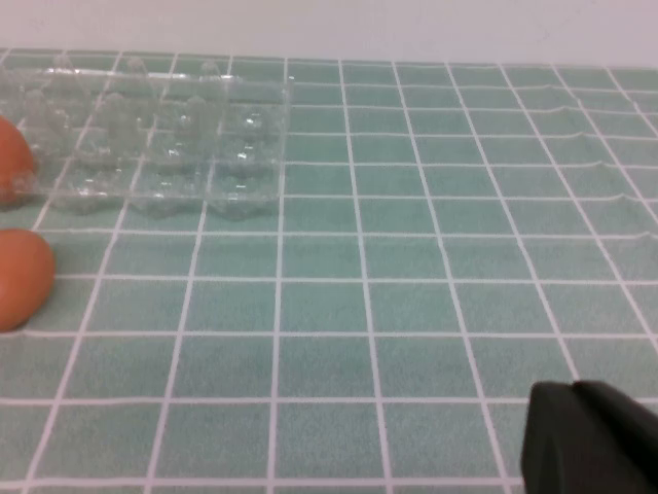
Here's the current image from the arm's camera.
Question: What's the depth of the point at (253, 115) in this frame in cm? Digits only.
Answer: 43.5

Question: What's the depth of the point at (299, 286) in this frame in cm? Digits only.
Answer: 31.8

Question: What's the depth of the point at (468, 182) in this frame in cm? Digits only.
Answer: 39.8

